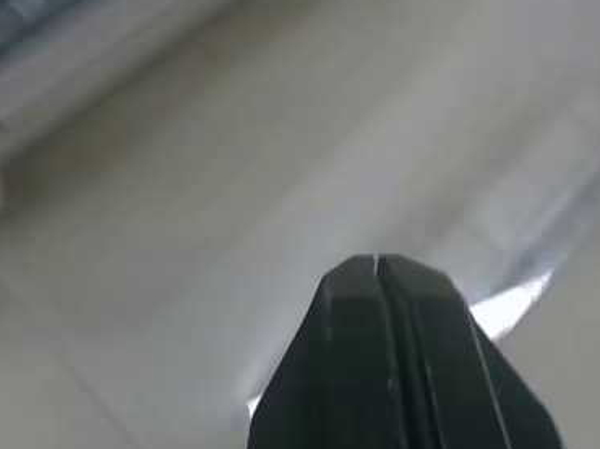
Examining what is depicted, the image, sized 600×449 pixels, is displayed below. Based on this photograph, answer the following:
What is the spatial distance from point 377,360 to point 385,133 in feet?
0.54

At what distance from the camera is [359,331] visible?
69mm

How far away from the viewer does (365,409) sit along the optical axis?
2.39 inches

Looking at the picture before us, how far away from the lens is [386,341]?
0.223ft

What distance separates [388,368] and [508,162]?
0.533 ft

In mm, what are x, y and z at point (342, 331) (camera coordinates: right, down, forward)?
(5, 12, 69)

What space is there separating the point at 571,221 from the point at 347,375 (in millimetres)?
157

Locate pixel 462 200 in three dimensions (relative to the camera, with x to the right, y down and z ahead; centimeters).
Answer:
(5.3, -0.8, 20.6)

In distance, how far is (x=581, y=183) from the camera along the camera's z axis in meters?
0.20

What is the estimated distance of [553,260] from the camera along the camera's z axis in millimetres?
191

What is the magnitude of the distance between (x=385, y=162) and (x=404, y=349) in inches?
6.00

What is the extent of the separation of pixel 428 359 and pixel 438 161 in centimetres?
15.6

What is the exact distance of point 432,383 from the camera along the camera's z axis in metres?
0.06

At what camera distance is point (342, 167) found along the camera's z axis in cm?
21.6

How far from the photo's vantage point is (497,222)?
0.20 metres

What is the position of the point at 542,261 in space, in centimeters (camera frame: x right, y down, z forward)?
(7.4, 1.1, 19.2)

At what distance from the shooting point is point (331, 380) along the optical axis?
0.06 metres
